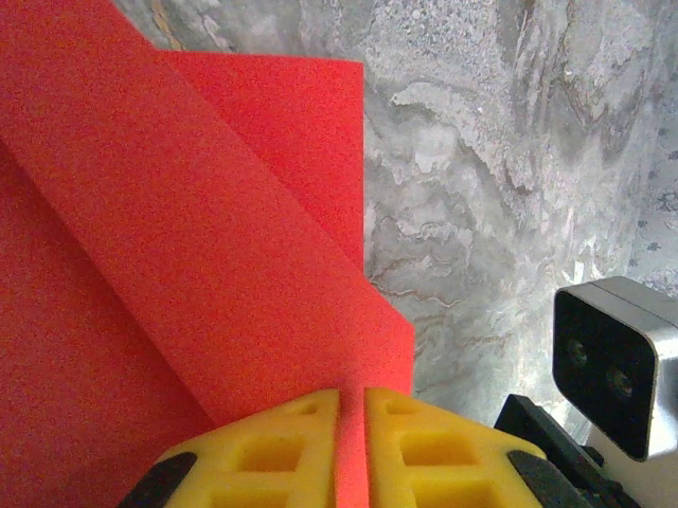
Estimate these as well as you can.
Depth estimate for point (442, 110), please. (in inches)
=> It's about 5.1 in away.
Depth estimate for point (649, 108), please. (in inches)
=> It's about 15.1 in away.
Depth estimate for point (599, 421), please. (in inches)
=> It's about 5.4 in away.
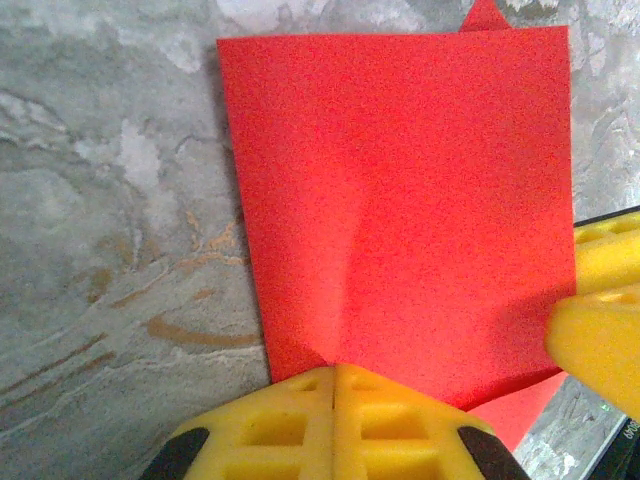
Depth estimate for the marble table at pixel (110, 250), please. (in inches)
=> It's about 2.3 in away.
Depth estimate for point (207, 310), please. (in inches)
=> It's about 2.8 in away.
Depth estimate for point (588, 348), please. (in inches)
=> It's about 3.5 in away.
